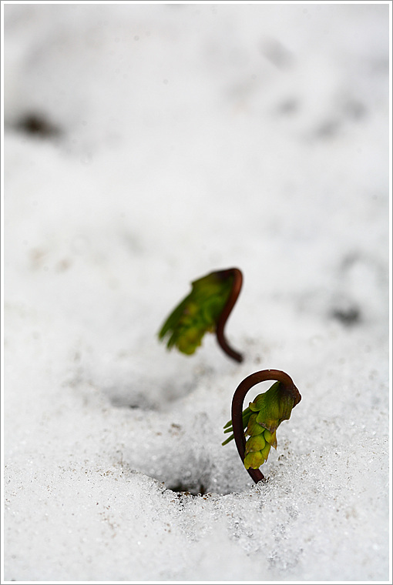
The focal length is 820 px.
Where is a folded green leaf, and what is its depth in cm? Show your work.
Pixel: (197, 312)
Edge pixels: (169, 349), (229, 272)
Size in pixels = √((229 - 169)² + (349 - 272)²) = 98 px
Physical size ≈ 4.2 cm
Distance from the camera = focal length × physical size / size in pixels = 820 × 4.2 / 98 = 35.1 cm
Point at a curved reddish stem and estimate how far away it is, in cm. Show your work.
Pixel: (240, 401)
Edge pixels: (240, 458), (270, 369)
Size in pixels = √((270 - 240)² + (458 - 369)²) = 94 px
Physical size ≈ 3.4 cm
Distance from the camera = focal length × physical size / size in pixels = 820 × 3.4 / 94 = 29.7 cm
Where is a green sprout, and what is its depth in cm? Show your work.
Pixel: (260, 418)
Edge pixels: (244, 466), (277, 370)
Size in pixels = √((277 - 244)² + (466 - 370)²) = 102 px
Physical size ≈ 3.7 cm
Distance from the camera = focal length × physical size / size in pixels = 820 × 3.7 / 102 = 29.7 cm
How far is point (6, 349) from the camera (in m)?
0.39
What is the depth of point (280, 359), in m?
0.39
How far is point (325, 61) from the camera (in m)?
0.48
